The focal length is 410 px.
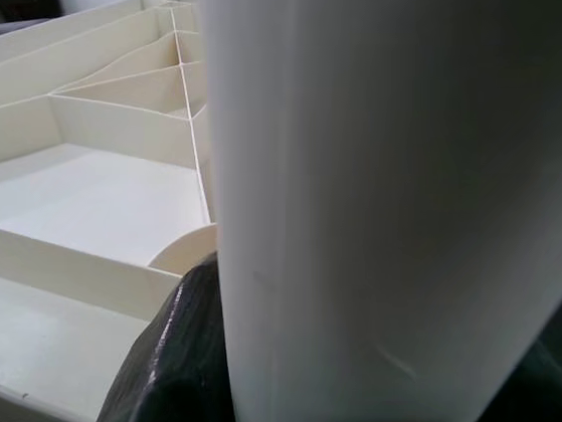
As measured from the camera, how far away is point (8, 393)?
0.390 ft

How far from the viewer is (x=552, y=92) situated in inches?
1.62

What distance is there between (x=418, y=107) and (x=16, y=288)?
0.539 ft

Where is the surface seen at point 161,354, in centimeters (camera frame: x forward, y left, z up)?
(5.7, 1.7, -2.0)

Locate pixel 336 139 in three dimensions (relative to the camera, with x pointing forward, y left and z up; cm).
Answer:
(4.5, -0.6, 0.8)

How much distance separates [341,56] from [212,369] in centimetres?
4.4

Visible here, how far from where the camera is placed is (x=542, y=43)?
1.54 inches

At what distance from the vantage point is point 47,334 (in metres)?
0.14

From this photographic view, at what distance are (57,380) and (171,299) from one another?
0.09 m

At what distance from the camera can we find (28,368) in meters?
0.13

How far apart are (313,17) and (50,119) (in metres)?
0.26

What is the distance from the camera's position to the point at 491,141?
43 millimetres

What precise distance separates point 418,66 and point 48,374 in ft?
0.45

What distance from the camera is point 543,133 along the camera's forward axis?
0.141 feet

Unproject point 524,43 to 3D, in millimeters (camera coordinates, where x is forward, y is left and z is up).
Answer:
(39, -24, 16)

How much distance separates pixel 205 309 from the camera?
0.204 ft

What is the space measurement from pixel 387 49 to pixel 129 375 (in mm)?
54

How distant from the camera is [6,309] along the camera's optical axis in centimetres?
14.4
